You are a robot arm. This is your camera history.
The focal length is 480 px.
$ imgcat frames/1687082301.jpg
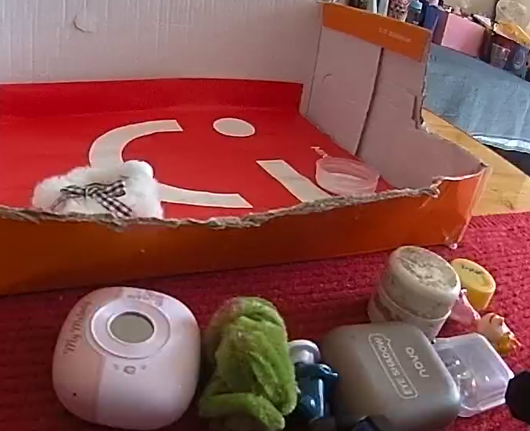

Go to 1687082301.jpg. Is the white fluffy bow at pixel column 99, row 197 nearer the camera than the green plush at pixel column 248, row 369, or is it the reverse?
green plush
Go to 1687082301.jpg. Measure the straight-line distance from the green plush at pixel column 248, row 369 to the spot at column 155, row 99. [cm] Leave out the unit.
27.7
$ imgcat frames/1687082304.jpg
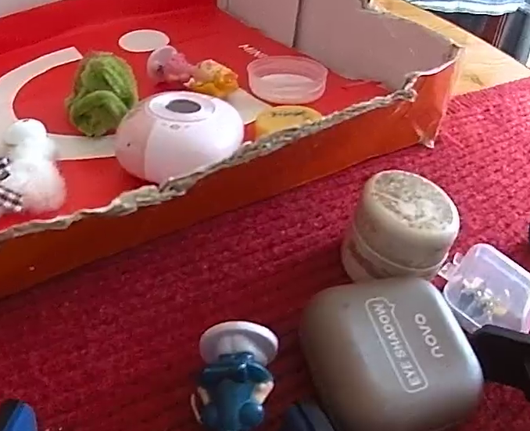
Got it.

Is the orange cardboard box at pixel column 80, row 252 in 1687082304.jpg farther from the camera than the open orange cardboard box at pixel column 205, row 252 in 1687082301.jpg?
Nope
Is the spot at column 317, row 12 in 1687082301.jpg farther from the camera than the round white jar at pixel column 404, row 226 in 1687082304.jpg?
Yep
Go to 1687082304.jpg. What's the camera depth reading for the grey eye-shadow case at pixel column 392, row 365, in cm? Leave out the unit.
11.7
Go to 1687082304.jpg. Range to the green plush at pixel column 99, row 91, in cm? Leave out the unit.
18.6
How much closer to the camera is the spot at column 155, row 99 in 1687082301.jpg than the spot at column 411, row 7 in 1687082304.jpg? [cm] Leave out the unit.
13.8
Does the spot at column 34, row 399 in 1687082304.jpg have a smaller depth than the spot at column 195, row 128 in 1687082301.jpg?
Yep
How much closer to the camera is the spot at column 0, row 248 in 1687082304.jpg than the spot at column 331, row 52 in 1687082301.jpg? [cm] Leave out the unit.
28.7
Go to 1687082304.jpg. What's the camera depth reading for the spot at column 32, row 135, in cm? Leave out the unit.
16.4
